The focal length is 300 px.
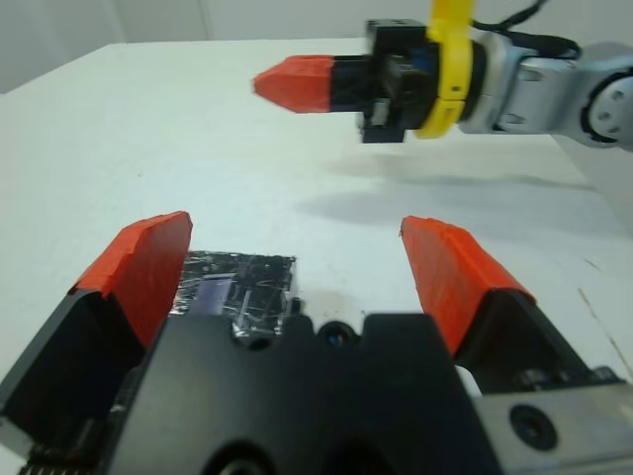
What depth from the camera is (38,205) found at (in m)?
0.22

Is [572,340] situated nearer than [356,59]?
Yes

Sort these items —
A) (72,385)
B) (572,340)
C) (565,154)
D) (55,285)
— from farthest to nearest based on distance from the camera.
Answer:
1. (565,154)
2. (55,285)
3. (572,340)
4. (72,385)

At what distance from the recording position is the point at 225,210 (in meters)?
0.21

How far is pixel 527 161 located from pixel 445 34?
0.441 ft

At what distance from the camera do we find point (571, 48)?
0.16m

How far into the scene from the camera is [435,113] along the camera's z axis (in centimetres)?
17.7

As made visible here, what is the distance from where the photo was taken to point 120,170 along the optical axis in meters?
0.25

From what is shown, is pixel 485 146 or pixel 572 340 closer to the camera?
pixel 572 340

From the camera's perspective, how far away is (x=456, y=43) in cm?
15.9

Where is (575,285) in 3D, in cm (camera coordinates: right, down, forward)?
(14.7, 2.0, 15.6)

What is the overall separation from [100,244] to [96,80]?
36.1 centimetres

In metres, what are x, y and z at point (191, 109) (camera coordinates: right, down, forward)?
(-0.118, -0.155, 0.332)

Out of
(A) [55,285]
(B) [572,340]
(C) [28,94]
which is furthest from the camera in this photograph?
(C) [28,94]

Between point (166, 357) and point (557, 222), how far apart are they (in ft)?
0.77

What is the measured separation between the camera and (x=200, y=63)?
449 millimetres

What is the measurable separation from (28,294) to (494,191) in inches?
11.91

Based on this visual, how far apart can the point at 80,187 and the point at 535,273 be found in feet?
1.04

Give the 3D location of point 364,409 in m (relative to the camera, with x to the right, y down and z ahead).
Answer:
(0.010, 0.025, 0.046)

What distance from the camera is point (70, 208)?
217 millimetres

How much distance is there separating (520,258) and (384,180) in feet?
0.33

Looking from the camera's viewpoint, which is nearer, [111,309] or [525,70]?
[111,309]

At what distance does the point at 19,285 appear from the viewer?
170mm
